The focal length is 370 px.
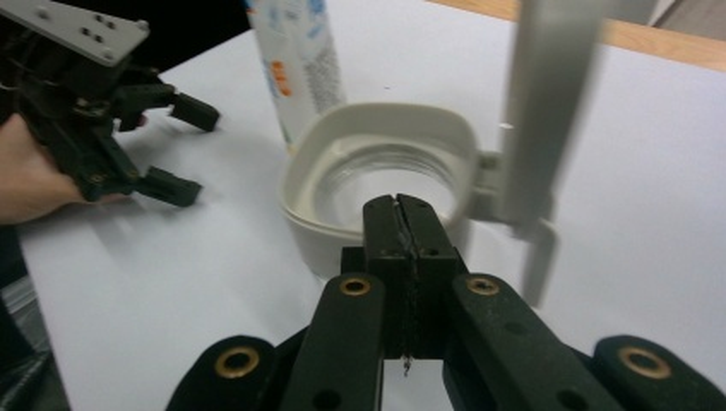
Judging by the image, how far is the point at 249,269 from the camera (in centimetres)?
24.8

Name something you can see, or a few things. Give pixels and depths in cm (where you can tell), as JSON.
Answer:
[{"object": "pouch", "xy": [295, 59], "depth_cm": 17.1}, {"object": "raised lid", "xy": [547, 110]}]

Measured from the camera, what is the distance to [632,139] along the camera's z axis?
0.275 metres

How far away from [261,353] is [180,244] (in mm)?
242

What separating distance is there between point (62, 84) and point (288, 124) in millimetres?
171

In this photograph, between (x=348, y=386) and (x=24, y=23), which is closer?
(x=348, y=386)

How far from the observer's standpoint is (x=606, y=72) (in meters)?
0.333

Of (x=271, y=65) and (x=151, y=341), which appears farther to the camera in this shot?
(x=151, y=341)

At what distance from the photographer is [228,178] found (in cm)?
30.9

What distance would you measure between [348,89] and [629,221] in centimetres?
26.0

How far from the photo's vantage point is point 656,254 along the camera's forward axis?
21.5 centimetres

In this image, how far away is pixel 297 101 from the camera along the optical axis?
18.6 centimetres

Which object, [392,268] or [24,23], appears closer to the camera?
[392,268]

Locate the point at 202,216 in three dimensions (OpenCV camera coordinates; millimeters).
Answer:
(-122, 9, 285)

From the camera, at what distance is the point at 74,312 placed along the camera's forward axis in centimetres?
24.2

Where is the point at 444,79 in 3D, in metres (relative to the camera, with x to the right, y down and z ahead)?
(0.079, -0.121, 0.359)

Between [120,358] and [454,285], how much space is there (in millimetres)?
229

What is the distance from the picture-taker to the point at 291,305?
0.742 feet
